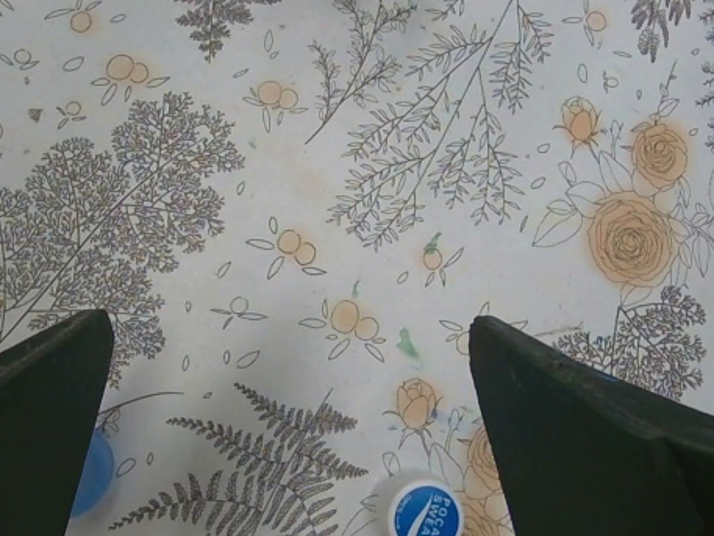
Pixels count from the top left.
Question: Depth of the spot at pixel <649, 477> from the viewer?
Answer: About 8 centimeters

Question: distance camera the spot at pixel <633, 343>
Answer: About 27 centimeters

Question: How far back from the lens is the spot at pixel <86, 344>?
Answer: About 13 centimeters

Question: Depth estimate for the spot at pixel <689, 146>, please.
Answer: About 28 centimeters

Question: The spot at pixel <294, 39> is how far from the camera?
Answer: About 25 centimeters

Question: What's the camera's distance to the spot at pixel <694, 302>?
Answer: About 28 centimeters

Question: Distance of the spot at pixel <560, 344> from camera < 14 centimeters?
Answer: No

